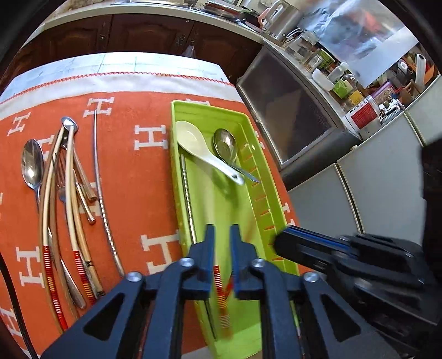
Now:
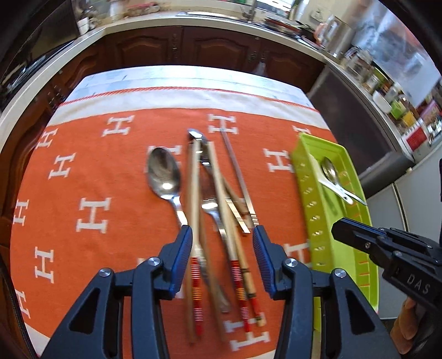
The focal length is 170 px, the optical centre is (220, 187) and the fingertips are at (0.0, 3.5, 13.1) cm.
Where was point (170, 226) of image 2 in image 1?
[33, 215]
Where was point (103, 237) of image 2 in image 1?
out of view
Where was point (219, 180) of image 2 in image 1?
[69, 164]
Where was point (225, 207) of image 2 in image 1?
[68, 192]
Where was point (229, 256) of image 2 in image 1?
[72, 246]
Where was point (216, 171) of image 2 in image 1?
[68, 156]
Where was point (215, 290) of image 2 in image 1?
[67, 281]
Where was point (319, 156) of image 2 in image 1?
[210, 128]
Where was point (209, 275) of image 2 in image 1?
[58, 265]
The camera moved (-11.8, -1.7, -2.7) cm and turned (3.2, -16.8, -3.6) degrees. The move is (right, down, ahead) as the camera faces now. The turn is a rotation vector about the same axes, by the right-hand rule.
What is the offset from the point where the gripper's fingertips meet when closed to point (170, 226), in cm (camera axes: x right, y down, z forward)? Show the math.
In image 1: (33, 215)
Lens distortion: too large to triangulate
Depth by eye ≈ 18.0 cm
Right of the camera ≈ -5.5 cm
Down from the camera ≈ 4.3 cm
From the fingertips = (right, down, depth) − fingertips = (-5.5, 4.3, 18.0) − (0.0, 3.5, 13.1) = (-5.5, 0.8, 4.9) cm
Between the fingers? no
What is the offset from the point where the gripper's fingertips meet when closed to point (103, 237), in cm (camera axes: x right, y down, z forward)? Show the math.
In image 1: out of view, so can't triangulate
Depth by eye ≈ 15.4 cm
Right of the camera ≈ -13.3 cm
Down from the camera ≈ 5.7 cm
From the fingertips = (right, down, depth) − fingertips = (-13.3, 5.7, 15.4) − (0.0, 3.5, 13.1) = (-13.3, 2.2, 2.3) cm
Between the fingers? no
